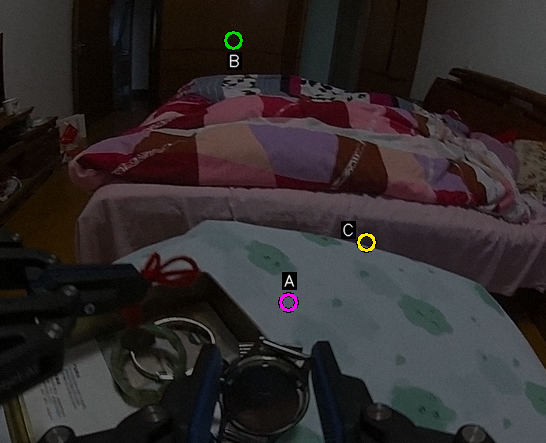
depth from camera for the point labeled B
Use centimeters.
277.1 cm

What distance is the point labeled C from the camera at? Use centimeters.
91.3 cm

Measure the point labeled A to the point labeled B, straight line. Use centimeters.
309.1 cm

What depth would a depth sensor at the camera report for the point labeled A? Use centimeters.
31.9 cm

